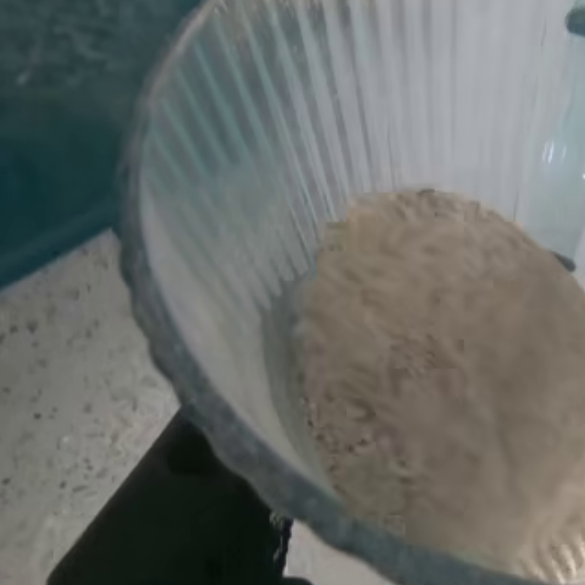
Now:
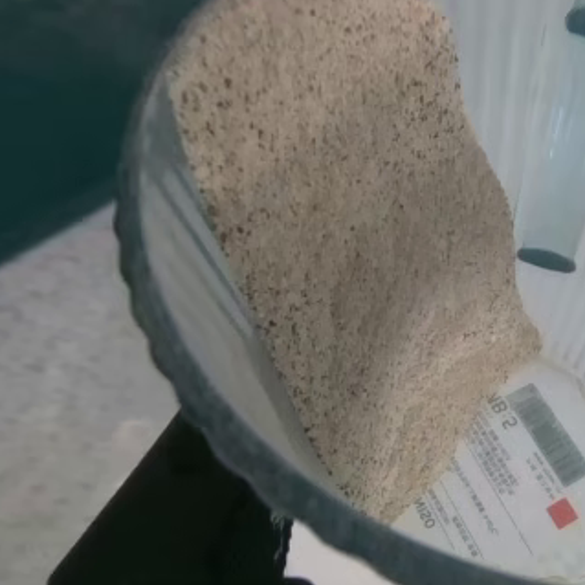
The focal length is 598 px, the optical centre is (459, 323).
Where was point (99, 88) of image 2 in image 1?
[79, 140]
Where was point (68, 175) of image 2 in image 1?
[38, 223]
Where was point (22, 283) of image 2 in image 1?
[132, 370]
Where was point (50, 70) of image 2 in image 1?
[34, 134]
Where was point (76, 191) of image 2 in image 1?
[43, 237]
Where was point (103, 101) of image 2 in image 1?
[81, 150]
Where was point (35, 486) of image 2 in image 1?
hidden
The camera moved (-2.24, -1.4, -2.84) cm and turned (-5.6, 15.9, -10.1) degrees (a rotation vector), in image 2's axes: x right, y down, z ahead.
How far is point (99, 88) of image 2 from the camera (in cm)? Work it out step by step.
Match in image 1: (79, 140)
Lens distortion: small
With the camera's turn undone = (79, 140) rotated by (5.6, -15.9, 10.1) degrees = (-179, -89)
Shift in x = -179 - 99 = -278 px
Pixels from centre = -179 - 459 = -638 px
Depth = (focal length × move right - pixels from centre × move ahead) / shift = (598 × (-2.24) - (-638) × (-2.84)) / (-278) = (-1339.52 - 1811.92) / (-278) = -3151.44 / (-278) = 11.3 cm
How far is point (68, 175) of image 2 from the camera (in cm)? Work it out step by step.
Match in image 1: (38, 223)
Lens distortion: small
With the camera's turn undone = (38, 223) rotated by (5.6, -15.9, 10.1) degrees = (-260, 6)
Shift in x = -260 - 68 = -328 px
Pixels from centre = -260 - 459 = -719 px
Depth = (focal length × move right - pixels from centre × move ahead) / shift = (598 × (-2.24) - (-719) × (-2.84)) / (-328) = (-1339.52 - 2041.96) / (-328) = -3381.48 / (-328) = 10.3 cm
